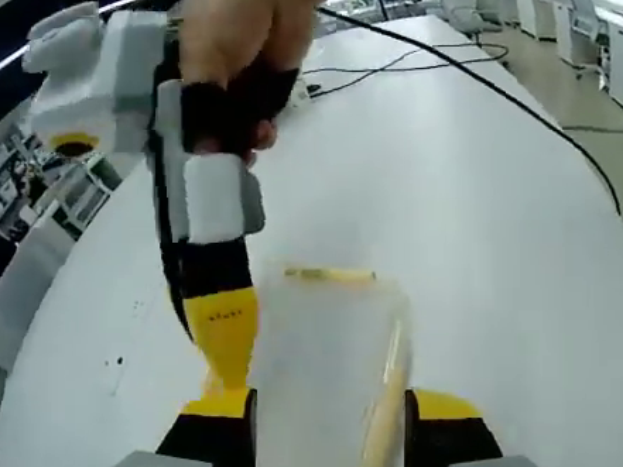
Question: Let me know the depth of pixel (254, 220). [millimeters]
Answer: Roughly 133 mm.

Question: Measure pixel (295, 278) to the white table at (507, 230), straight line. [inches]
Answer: Roughly 8.3 in.

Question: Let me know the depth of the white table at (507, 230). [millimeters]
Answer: Roughly 233 mm.

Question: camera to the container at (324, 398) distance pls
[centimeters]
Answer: Roughly 19.8 cm.

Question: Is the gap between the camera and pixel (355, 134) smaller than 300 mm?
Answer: No.

